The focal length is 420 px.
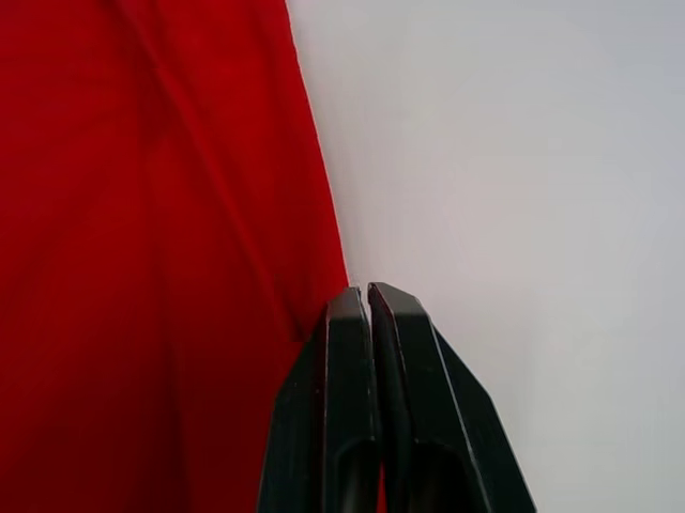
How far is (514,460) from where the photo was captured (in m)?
0.06

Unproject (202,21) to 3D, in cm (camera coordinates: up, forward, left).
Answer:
(8.2, 14.7, 4.9)

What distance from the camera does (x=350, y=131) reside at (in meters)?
0.15

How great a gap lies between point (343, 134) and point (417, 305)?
8.7 centimetres

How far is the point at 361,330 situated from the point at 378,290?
0.059ft

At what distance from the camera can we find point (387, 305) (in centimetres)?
7.9

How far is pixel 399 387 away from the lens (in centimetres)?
6.3

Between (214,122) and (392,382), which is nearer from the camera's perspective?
(392,382)

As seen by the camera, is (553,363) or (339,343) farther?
(553,363)

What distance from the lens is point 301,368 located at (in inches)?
2.74

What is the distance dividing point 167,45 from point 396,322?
13.2 cm

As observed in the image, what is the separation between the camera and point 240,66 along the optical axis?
0.476 feet

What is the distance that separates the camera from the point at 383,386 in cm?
6.9

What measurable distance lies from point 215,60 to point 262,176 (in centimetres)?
4.8

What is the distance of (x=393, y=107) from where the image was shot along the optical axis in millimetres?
158

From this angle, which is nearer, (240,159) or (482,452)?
(482,452)

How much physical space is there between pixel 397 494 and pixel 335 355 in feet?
0.07

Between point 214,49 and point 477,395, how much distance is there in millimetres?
140

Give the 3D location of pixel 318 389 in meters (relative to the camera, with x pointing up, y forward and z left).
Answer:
(-0.021, 0.065, 0.004)

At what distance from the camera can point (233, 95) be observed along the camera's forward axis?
0.462 ft

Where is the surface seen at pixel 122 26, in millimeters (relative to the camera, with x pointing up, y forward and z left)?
(82, 150, 79)
